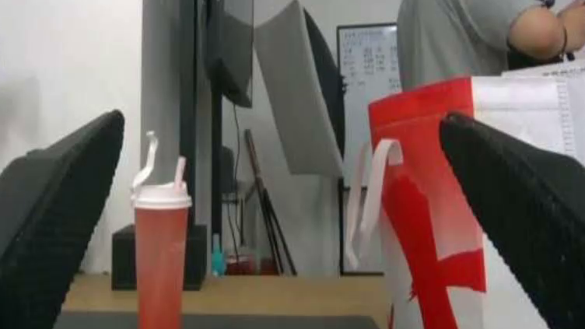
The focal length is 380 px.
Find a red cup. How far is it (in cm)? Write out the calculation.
Pixel: (162, 205)
Opposite edges: (137, 275), (183, 274)
Size in pixels = sqrt((183 - 137)^2 + (275 - 274)^2) = 46 px
Physical size: about 6.5 cm
Distance = focal length * physical size / size in pixels = 380 * 6.5 / 46 = 53.7 cm
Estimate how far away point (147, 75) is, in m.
1.015
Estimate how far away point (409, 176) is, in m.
0.431
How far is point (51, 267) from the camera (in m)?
0.080
